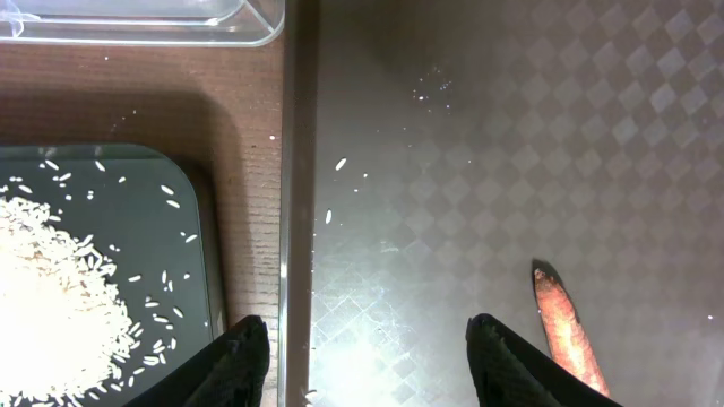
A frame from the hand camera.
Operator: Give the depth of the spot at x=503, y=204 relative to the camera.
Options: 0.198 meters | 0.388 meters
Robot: 0.198 meters
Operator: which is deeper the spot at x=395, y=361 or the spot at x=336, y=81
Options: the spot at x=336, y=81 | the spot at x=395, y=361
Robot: the spot at x=395, y=361
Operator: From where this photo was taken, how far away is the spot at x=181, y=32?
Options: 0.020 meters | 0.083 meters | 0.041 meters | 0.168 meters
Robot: 0.168 meters
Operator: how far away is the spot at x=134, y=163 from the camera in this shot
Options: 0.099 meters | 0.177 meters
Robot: 0.177 meters
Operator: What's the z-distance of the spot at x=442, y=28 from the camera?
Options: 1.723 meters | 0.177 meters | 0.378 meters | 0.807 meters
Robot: 0.177 meters
